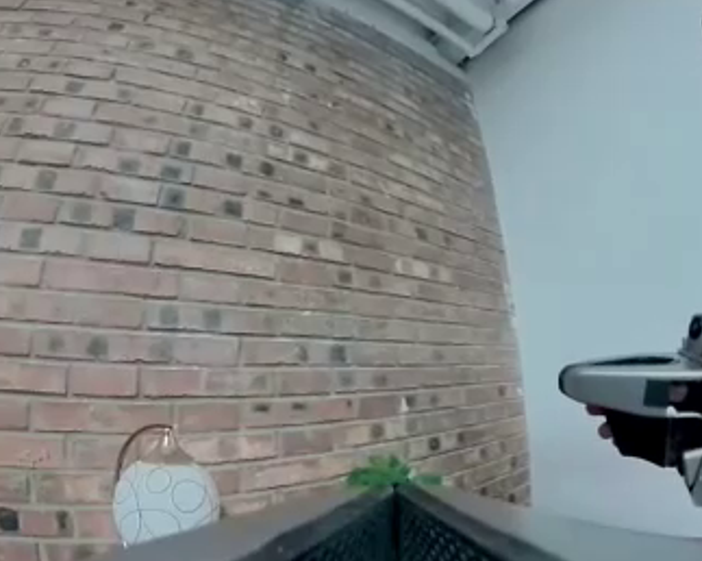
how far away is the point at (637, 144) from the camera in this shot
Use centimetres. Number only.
80.2
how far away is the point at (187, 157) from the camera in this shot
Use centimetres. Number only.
66.9
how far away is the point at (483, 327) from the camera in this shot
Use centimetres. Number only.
97.4
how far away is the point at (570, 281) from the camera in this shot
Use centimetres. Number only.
94.1
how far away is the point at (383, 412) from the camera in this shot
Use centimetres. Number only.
71.3
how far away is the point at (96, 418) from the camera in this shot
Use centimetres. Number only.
44.9
